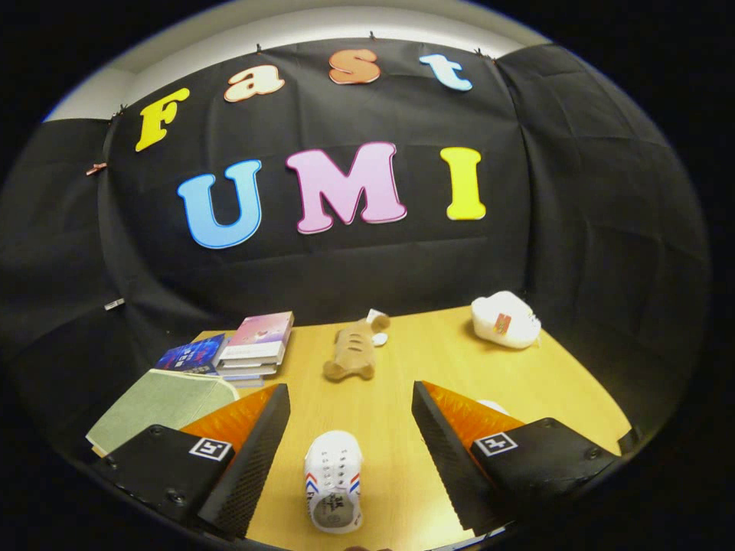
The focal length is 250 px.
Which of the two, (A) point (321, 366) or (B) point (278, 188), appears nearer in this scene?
(A) point (321, 366)

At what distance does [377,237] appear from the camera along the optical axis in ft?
2.597

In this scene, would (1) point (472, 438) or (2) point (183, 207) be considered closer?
(1) point (472, 438)

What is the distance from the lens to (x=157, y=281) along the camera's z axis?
2.553 feet

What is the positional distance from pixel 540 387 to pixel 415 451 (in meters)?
0.294

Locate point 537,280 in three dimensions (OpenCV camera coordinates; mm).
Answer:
(692, 15, 851)

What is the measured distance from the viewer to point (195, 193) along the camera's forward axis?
667mm

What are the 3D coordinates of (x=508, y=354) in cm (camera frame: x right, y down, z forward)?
(34.7, 21.5, 51.3)

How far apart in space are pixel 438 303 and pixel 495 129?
79.7cm

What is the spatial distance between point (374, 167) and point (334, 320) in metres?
0.608

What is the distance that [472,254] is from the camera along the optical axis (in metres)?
0.837

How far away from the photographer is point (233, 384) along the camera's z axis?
0.497 m

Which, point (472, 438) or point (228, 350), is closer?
point (472, 438)

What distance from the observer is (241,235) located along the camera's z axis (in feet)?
2.425

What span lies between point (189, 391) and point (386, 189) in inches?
31.35

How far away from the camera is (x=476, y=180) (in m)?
0.754

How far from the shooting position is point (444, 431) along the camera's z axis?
0.082 meters

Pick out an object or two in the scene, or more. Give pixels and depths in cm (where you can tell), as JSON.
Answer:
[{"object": "wooden table", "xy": [423, 367], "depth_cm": 53.6}, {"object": "tan plush toy", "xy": [352, 352], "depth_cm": 54.7}, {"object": "small white shoe", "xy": [334, 490]}, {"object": "flat green box", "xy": [162, 405], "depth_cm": 32.1}]
